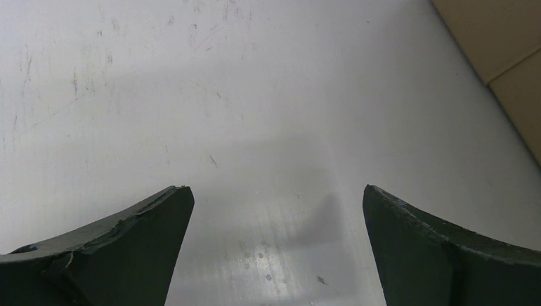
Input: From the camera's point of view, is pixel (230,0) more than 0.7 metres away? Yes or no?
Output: No.
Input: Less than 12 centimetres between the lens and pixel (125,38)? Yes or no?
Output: No.
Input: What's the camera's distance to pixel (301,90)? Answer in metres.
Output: 0.234
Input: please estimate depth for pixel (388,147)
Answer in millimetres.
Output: 223
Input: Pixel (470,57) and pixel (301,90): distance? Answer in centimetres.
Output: 16.0
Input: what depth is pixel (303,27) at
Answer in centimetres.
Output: 26.5
